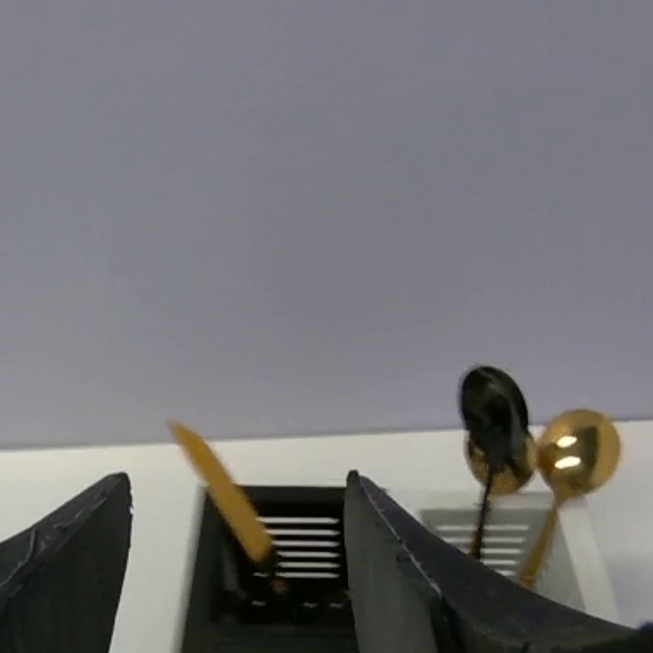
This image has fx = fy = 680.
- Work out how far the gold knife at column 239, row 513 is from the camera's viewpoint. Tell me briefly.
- Maybe 35.9 centimetres.
